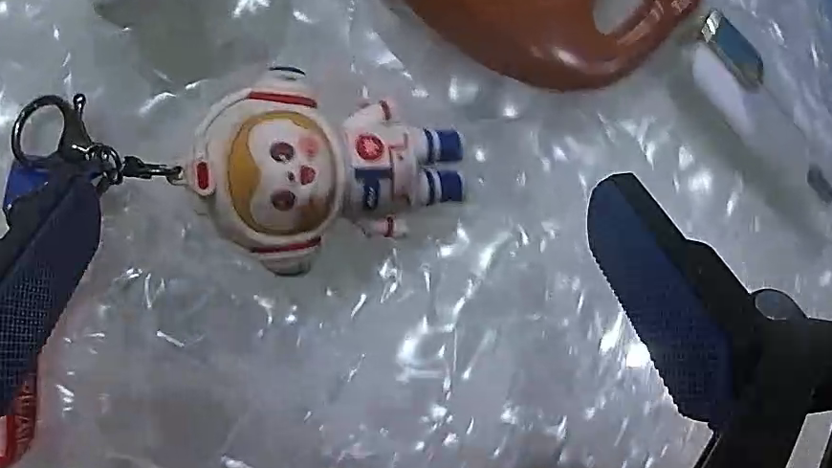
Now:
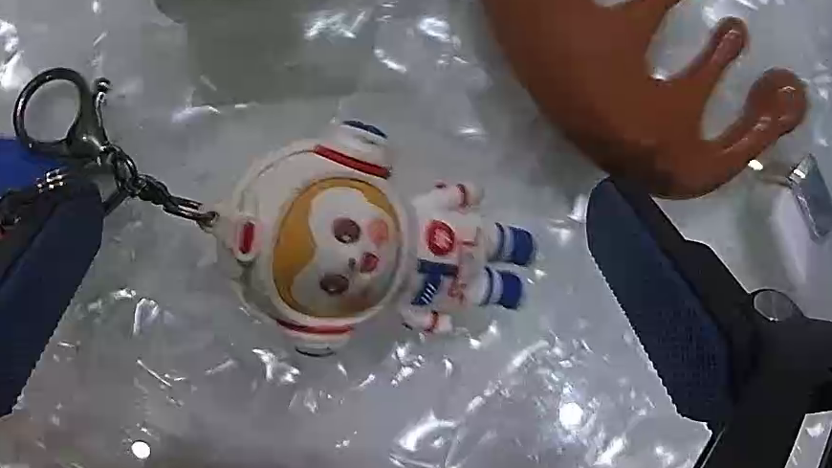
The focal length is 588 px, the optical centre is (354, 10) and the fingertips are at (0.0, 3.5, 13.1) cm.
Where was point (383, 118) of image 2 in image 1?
[302, 59]
